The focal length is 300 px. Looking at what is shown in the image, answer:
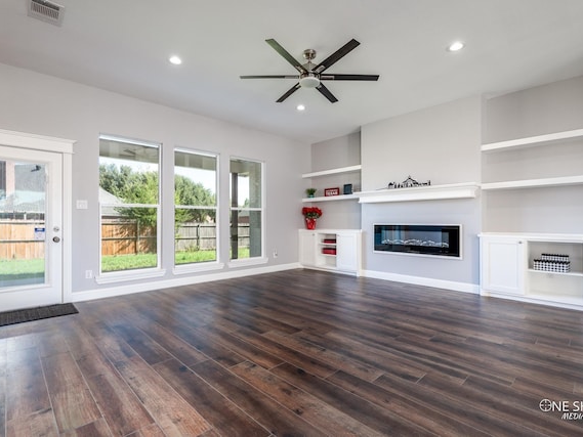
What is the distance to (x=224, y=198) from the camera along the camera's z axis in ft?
18.8

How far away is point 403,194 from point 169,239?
401 cm

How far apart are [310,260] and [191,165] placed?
10.8 feet

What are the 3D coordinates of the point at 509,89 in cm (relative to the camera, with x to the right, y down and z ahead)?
(313, -185, 430)

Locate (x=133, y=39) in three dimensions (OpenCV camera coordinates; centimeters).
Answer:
(-163, -185, 313)

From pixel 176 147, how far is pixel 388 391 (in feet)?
15.6

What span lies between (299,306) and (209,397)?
2069 millimetres

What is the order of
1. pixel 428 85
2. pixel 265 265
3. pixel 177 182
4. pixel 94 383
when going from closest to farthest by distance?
pixel 94 383 < pixel 428 85 < pixel 177 182 < pixel 265 265

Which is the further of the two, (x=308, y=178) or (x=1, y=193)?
(x=308, y=178)

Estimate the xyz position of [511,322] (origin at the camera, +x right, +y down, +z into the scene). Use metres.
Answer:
(2.34, 1.11, 3.18)

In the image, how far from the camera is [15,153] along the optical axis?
12.2 feet

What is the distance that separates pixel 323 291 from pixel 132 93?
13.5ft

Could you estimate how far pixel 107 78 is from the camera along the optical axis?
13.1 feet

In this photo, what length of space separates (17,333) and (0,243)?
1.34m

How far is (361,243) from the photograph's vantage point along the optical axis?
234 inches

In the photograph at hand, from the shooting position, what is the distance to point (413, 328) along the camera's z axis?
303 centimetres

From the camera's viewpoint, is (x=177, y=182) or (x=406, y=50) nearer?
(x=406, y=50)

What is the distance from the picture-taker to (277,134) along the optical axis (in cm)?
659

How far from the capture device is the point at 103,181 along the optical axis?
4481 mm

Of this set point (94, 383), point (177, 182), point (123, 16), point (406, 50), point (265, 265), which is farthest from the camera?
point (265, 265)

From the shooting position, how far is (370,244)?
5.82 m

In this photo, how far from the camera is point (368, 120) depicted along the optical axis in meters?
5.62

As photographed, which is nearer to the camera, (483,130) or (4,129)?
(4,129)
